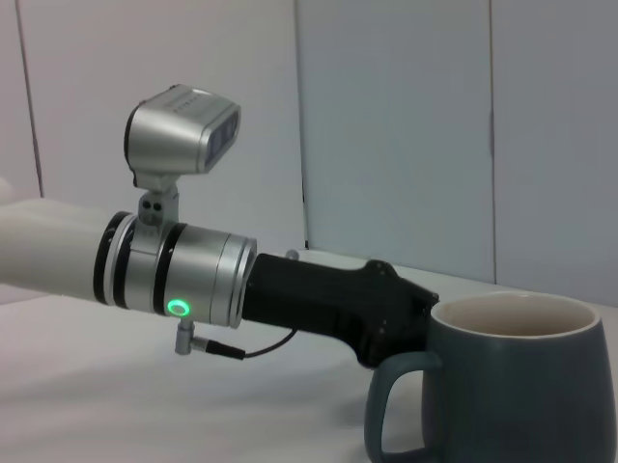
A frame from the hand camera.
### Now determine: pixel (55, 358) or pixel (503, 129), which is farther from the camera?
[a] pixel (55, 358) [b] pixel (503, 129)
b

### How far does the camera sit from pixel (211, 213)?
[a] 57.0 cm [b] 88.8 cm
b

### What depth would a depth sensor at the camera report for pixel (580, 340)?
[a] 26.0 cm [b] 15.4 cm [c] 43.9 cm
a

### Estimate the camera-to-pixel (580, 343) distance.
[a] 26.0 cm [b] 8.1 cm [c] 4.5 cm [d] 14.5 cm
a

